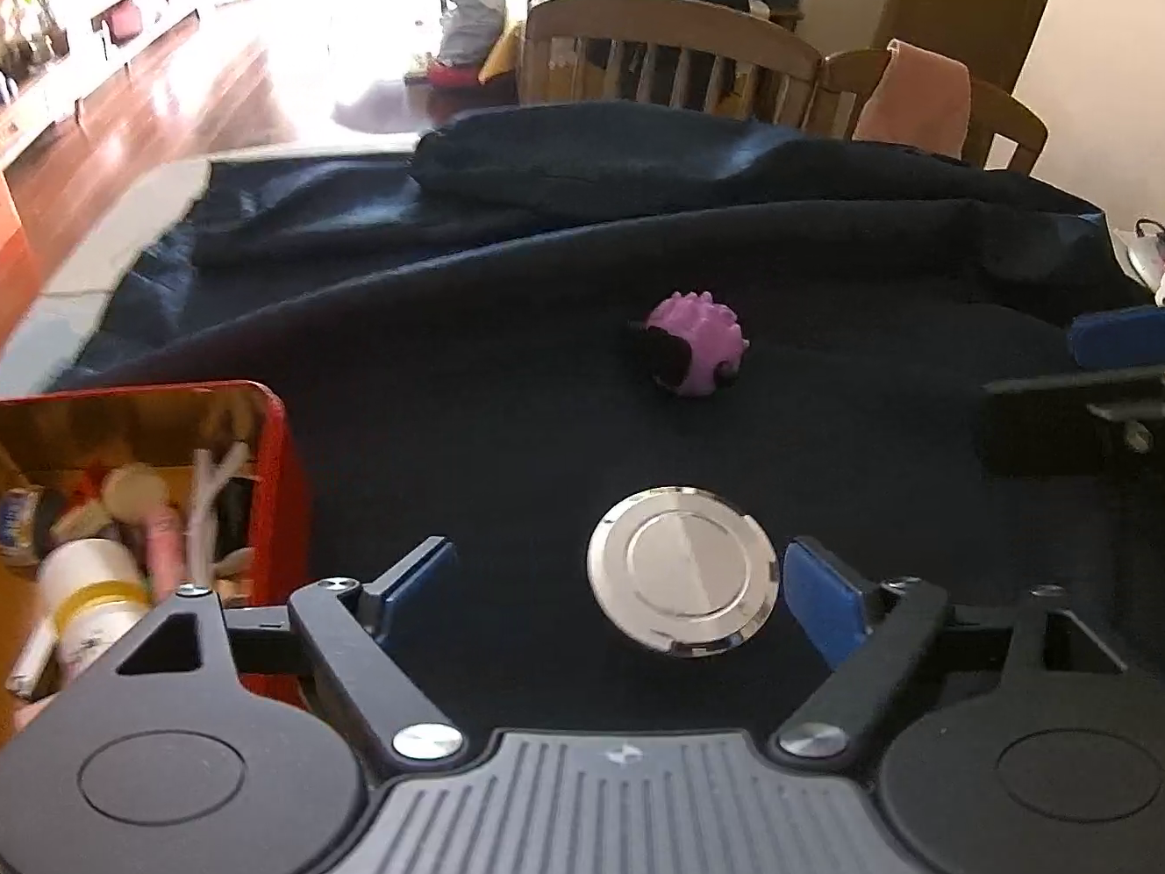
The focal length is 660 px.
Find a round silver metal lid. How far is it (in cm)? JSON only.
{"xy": [682, 570], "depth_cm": 25.0}
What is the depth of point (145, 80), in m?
2.461
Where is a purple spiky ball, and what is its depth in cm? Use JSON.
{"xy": [696, 355], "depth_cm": 31.7}
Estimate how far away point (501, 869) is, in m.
0.039
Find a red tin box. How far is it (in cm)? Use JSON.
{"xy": [275, 439], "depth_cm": 22.0}
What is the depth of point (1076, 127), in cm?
90.3
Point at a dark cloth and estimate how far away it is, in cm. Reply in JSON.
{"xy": [805, 246], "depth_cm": 38.7}
